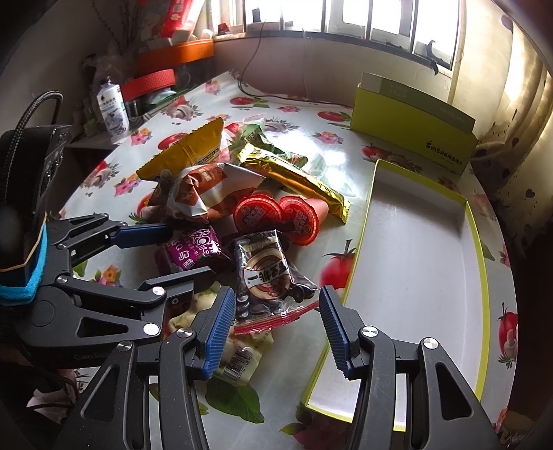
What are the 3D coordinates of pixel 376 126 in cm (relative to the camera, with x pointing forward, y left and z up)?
(35.3, -20.3, 22.0)

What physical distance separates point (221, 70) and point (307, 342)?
87.9 centimetres

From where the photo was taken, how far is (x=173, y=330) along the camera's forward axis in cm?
13.8

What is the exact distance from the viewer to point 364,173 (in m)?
0.282

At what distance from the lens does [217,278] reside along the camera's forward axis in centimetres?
17.2

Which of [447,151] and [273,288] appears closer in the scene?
[273,288]

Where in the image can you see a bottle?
(112, 107)

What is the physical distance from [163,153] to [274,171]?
116mm

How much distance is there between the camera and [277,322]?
0.135m

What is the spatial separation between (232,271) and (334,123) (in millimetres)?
392

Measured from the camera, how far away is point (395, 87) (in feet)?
0.897

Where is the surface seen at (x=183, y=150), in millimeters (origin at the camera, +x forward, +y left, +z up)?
(191, 95, 87)

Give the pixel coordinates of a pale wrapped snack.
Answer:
(238, 360)

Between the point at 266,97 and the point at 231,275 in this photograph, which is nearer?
the point at 231,275

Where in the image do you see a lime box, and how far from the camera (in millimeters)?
(415, 138), 327 millimeters

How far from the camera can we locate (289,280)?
0.492 feet

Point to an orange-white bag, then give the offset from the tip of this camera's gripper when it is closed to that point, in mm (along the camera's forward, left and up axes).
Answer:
(204, 194), offset (51, 65, 73)

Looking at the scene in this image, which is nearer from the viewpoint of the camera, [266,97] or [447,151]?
[447,151]

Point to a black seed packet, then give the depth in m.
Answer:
[266,273], 0.162 m

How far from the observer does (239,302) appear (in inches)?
5.75

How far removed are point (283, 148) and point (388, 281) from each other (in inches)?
9.90

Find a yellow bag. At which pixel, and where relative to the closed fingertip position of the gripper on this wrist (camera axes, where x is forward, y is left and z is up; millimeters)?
(190,149), offset (66, 89, 126)

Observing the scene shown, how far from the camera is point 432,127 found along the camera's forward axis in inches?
11.31
